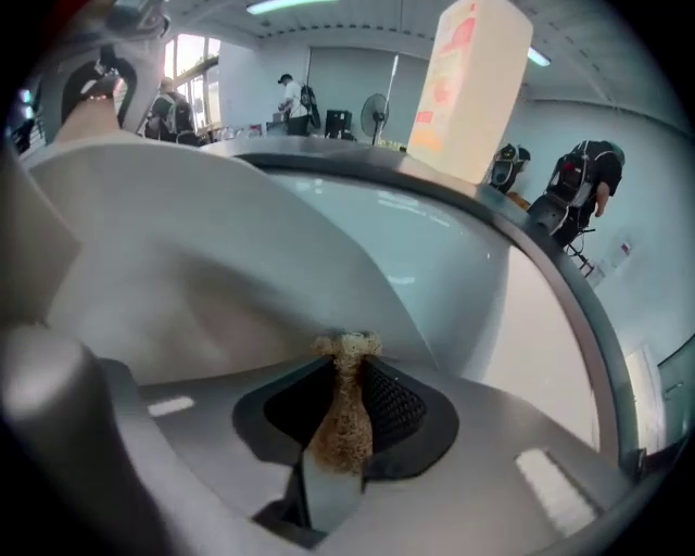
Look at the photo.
I'm wondering how far the spot at pixel (354, 381) is from the spot at pixel (418, 140).
(A) 11.7 cm
(B) 25.2 cm
(C) 54.4 cm
Answer: B
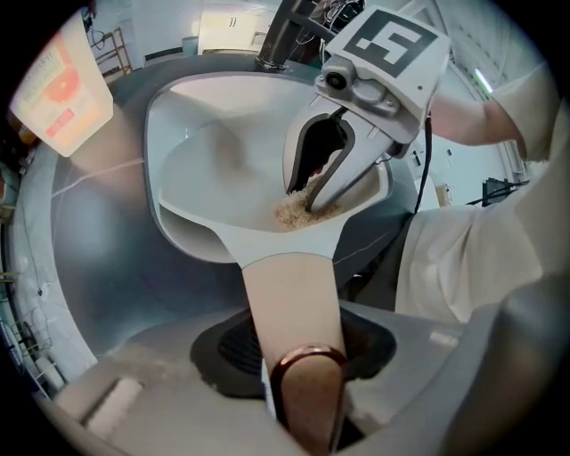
I'm wondering how far the sponge @ (298, 209) is from the spot at pixel (332, 199).
(A) 2.4 cm
(B) 3.6 cm
Answer: B
